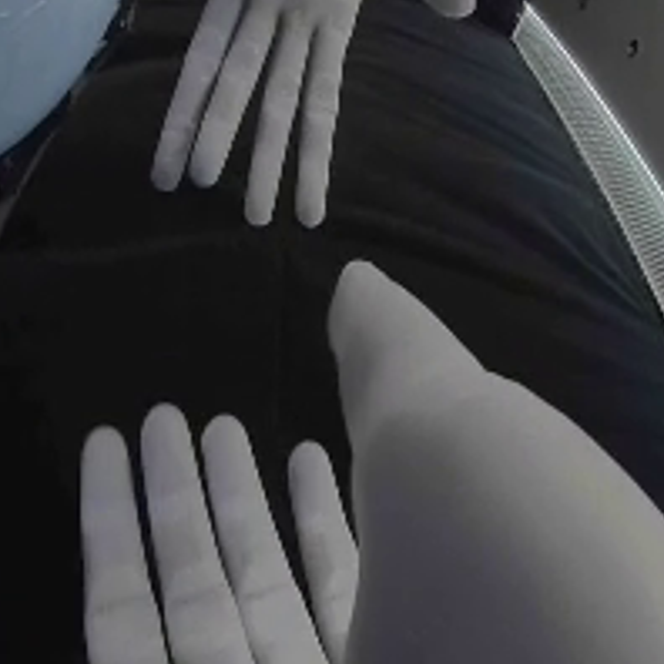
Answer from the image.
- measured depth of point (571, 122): 1.74 metres
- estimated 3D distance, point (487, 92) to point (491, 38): 0.66 metres
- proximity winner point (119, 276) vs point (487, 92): point (119, 276)
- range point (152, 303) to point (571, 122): 1.77 metres
